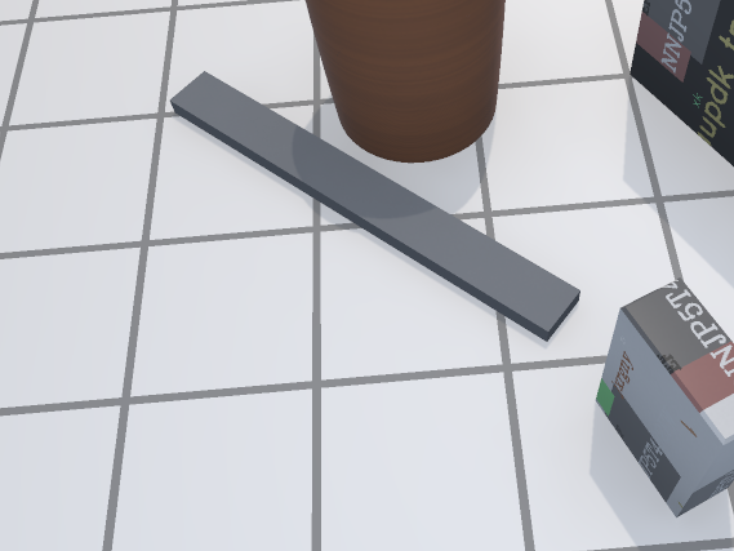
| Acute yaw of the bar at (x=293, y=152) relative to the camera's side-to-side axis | 40 degrees |
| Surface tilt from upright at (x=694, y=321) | 90 degrees |
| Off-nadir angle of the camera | 33 degrees |
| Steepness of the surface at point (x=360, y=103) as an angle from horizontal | 87 degrees |
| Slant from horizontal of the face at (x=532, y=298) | 0 degrees |
